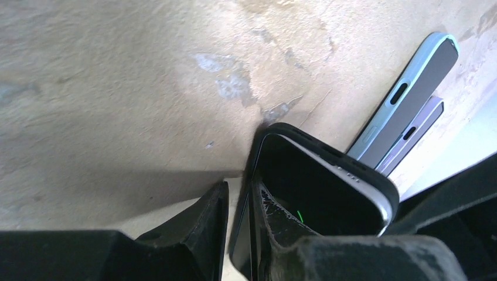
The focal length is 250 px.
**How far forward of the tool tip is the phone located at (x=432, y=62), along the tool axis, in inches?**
4.0 inches

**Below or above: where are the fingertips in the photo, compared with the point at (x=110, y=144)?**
below

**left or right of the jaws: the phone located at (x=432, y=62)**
right

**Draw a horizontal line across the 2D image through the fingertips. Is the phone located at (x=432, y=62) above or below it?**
above

